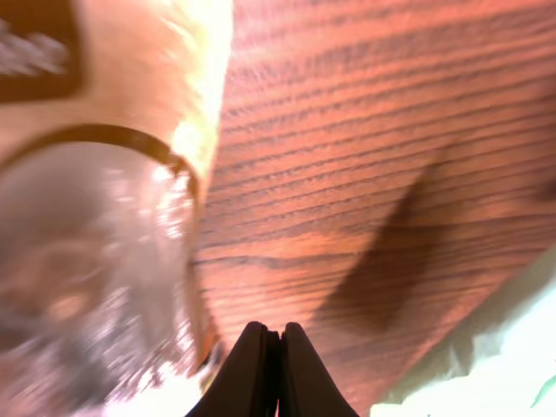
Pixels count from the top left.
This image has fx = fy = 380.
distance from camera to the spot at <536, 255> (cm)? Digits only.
22.4
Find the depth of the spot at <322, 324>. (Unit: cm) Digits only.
19.7
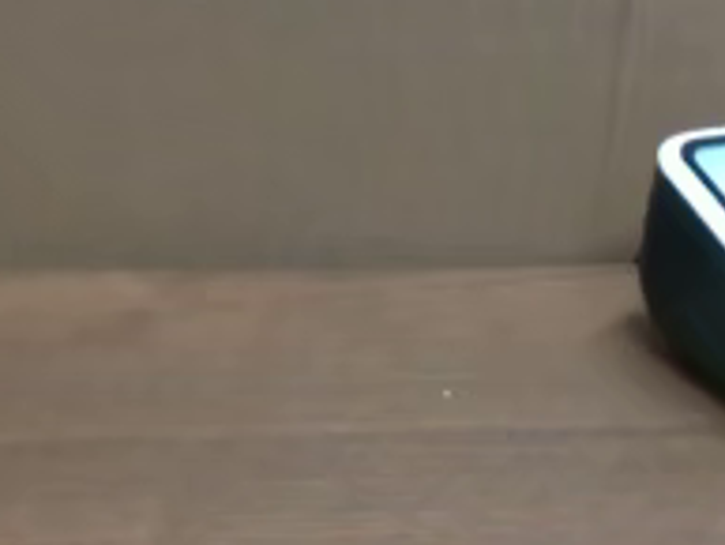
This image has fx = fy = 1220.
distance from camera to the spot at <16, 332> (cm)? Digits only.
55.6
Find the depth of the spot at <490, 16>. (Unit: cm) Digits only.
59.5
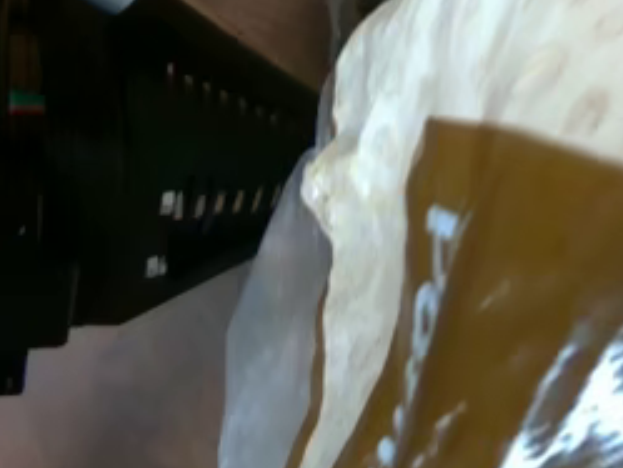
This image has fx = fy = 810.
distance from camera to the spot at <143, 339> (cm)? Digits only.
36.8
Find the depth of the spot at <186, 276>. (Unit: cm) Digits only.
20.4
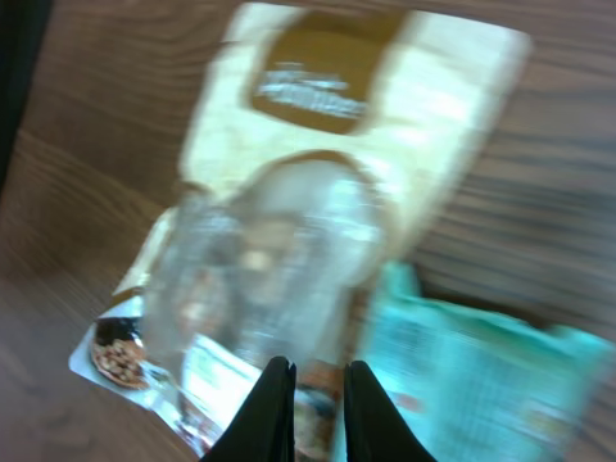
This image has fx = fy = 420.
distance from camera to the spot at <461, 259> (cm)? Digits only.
16.9
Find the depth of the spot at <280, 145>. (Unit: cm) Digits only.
19.2
